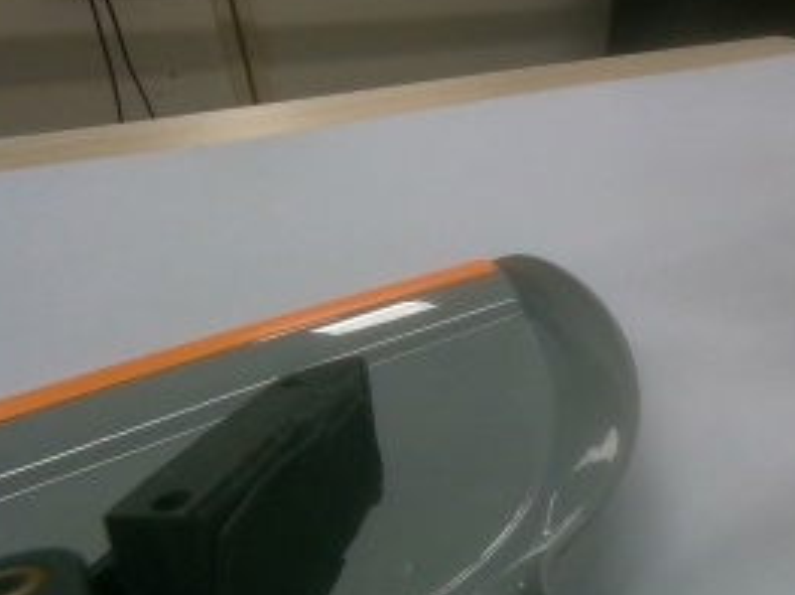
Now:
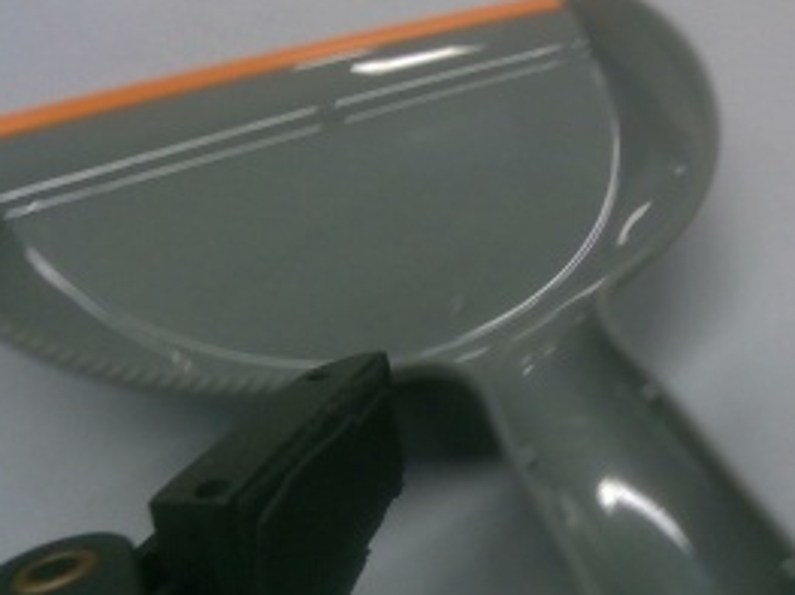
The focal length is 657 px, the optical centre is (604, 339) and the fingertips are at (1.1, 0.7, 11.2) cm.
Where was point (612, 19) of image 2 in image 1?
[538, 281]
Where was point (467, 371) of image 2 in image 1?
out of view
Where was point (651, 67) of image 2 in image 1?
[578, 323]
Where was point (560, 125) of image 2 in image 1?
[503, 379]
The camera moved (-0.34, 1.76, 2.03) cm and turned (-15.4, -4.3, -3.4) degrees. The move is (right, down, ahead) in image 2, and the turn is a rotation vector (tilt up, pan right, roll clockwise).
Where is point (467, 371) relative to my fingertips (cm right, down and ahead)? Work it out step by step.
In image 1: out of view, so can't triangulate
Depth ≈ 13.3 cm
Right of the camera = (x - centre x) * depth / focal length = (467 - 604) * 13.3 / 657 = -2.8 cm
Down from the camera = (y - centre y) * depth / focal length = (371 - 339) * 13.3 / 657 = 0.6 cm
From the fingertips = (right, down, depth) - fingertips = (-2.8, 0.6, 13.3) - (1.1, 0.7, 11.2) = (-3.9, -0.1, 2.1) cm
Between the fingers? no
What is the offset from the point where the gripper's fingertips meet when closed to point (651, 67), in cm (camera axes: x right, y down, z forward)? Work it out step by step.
In image 1: (578, 323)
Lens distortion: small
With the camera's turn undone = (578, 323) rotated by (15.4, 4.3, 3.4) degrees = (634, 141)
Shift in y = 141 - 67 = 74 px
Pixels from centre = 141 - 339 = -198 px
Depth = (focal length * move down - pixels from centre * move ahead) / shift = (657 * 1.76 - (-198) * 2.03) / 74 = (1156.32 - (-401.94)) / 74 = 1558.26 / 74 = 21.1 cm
Right of the camera = (x - centre x) * depth / focal length = (651 - 604) * 21.1 / 657 = 1.5 cm
Down from the camera = (y - centre y) * depth / focal length = (67 - 339) * 21.1 / 657 = -8.7 cm
From the fingertips = (right, down, depth) - fingertips = (1.5, -8.7, 21.1) - (1.1, 0.7, 11.2) = (0.4, -9.4, 9.9) cm
Between the fingers? no
